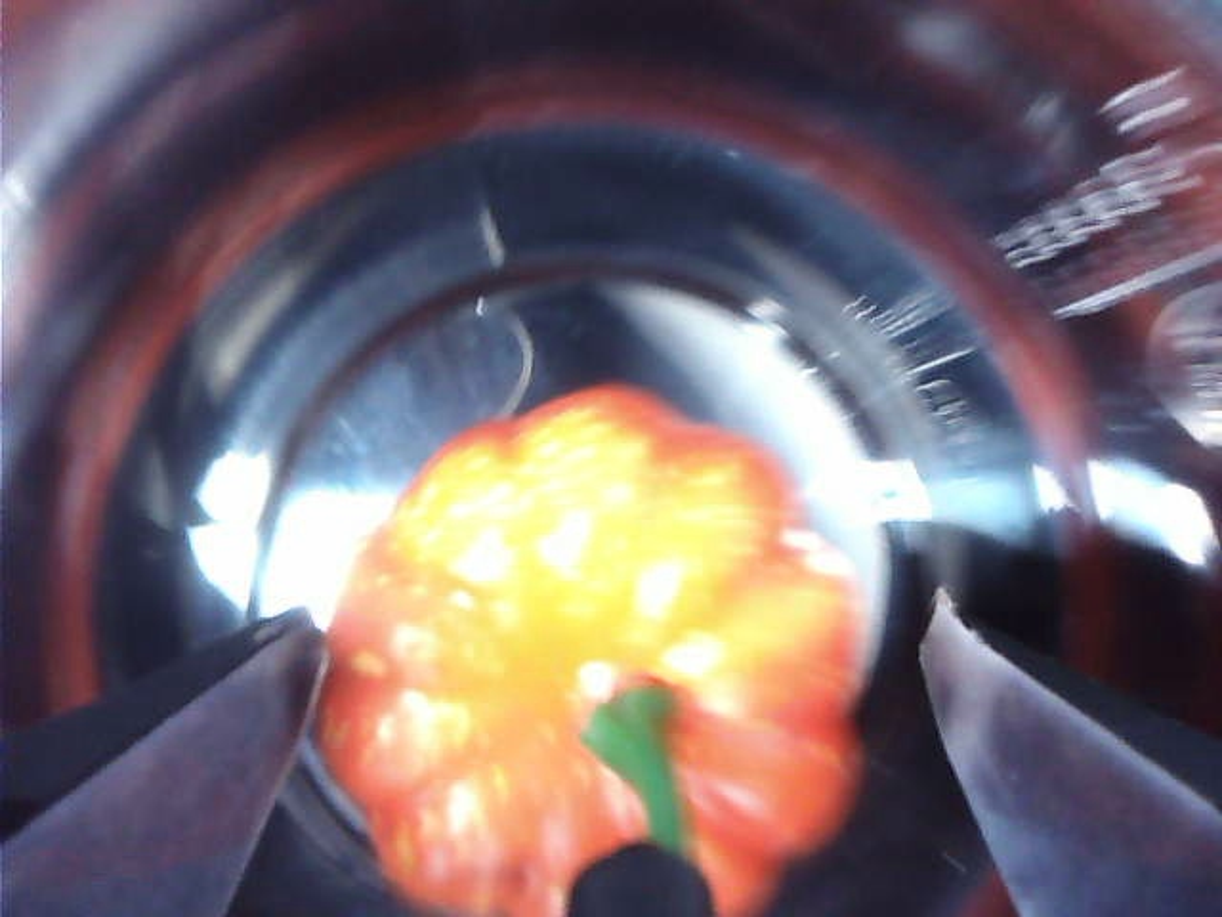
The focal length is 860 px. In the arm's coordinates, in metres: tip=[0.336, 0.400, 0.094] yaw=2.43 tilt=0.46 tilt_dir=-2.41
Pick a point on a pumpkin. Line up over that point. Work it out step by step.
Pumpkin: at (592, 629)
Where the gripper would land: (625, 622)
Gap right in the picture ~ -0.006 m
Gap up in the picture ~ 0.003 m
Picture right, in the arm's axes = (cos(yaw), sin(yaw)) = (cos(2.43), sin(2.43)) = (-0.757, 0.653)
Picture up, in the arm's axes = (-sin(yaw), cos(yaw)) = (-0.653, -0.757)
Move = gap right * picture right + gap up * picture up = -0.006 * (-0.757, 0.653) + 0.003 * (-0.653, -0.757) = (0.003, -0.006) m
Target = tip + move = (0.336, 0.400) + (0.003, -0.006) = (0.339, 0.394) m
Distance to move = sqrt(0.003**2 + (-0.006)**2) = 0.007 m
Already lined up (within 0.02 m)? 0.007 < 0.02, so yes
